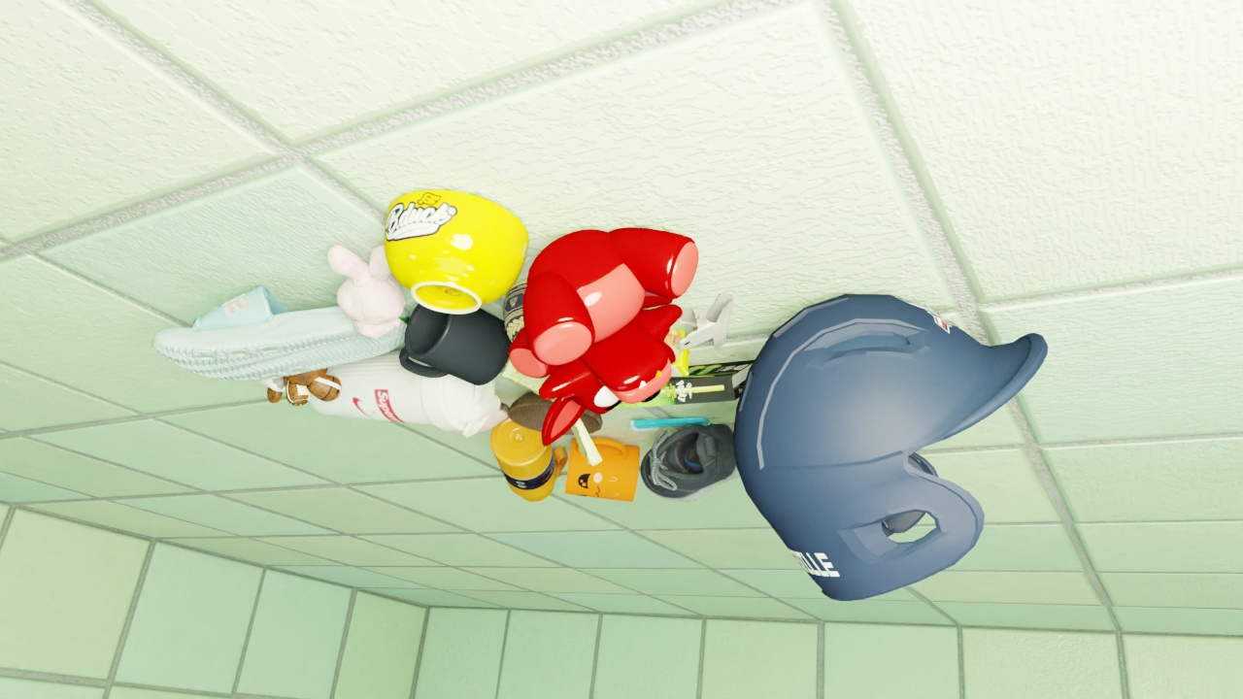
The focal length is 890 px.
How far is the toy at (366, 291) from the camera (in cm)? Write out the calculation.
Edge pixels: (336, 244), (378, 338)
Physical size across the view ≈ 9.3 cm
Size in the image = √((378 - 336)² + (338 - 244)²) = 103 px
Depth = focal length × physical size / size in the image = 890 × 9.3 / 103 = 80.4 cm
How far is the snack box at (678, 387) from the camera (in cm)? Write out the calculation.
Edge pixels: (622, 404), (742, 392)
Physical size across the view ≈ 12.6 cm
Size in the image = √((742 - 622)² + (404 - 392)²) = 121 px
Depth = focal length × physical size / size in the image = 890 × 12.6 / 121 = 92.7 cm
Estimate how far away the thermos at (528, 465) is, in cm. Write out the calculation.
Edge pixels: (490, 430), (559, 476)
Physical size across the view ≈ 11.5 cm
Size in the image = √((559 - 490)² + (476 - 430)²) = 83 px
Depth = focal length × physical size / size in the image = 890 × 11.5 / 83 = 123.3 cm
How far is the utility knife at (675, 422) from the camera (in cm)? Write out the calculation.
Edge pixels: (630, 425), (710, 420)
Physical size across the view ≈ 10.1 cm
Size in the image = √((710 - 630)² + (425 - 420)²) = 80 px
Depth = focal length × physical size / size in the image = 890 × 10.1 / 80 = 112.4 cm
